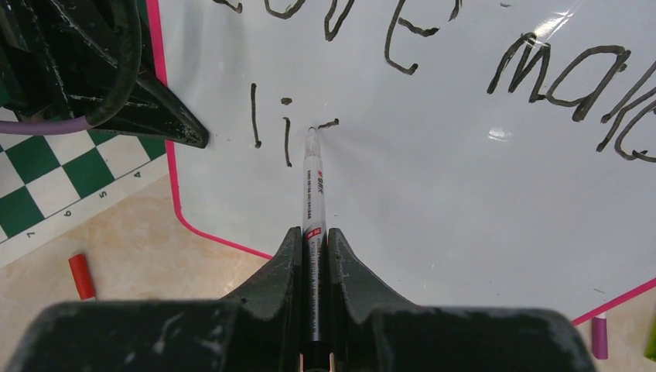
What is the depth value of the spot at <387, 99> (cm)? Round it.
18 cm
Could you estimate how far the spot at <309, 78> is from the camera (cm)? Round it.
18 cm
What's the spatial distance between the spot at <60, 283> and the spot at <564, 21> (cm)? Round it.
42 cm
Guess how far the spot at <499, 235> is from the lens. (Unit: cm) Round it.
23 cm
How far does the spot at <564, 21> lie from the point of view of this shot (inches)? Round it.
5 in
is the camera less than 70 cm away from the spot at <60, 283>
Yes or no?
yes
